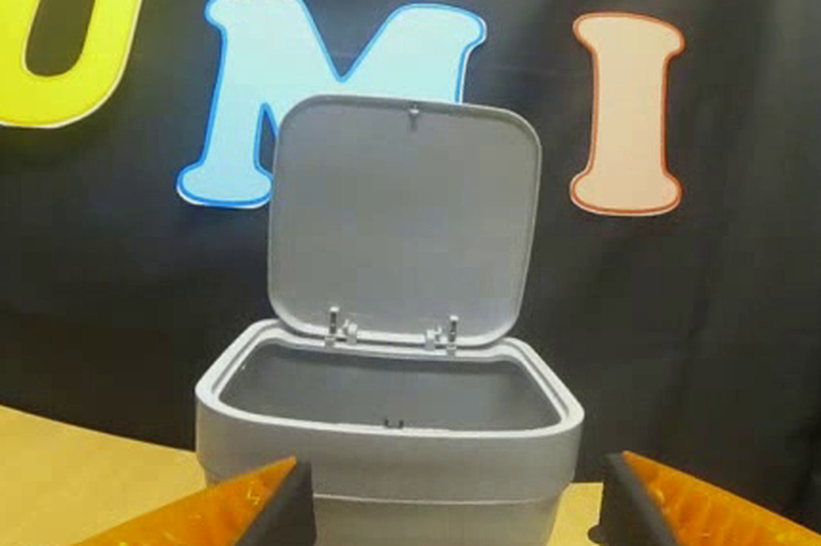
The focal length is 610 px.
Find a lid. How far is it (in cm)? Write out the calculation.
Position in the image: (407, 174)
Opposite edges: (270, 211), (531, 231)
Size in the image = √((531 − 270)² + (231 − 211)²) = 262 px
Physical size ≈ 19.3 cm
Distance from the camera = focal length × physical size / size in the image = 610 × 19.3 / 262 = 44.9 cm
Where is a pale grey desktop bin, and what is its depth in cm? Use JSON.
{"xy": [380, 384], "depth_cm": 44.7}
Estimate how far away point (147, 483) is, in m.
0.52
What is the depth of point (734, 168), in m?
0.80
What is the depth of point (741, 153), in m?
0.80
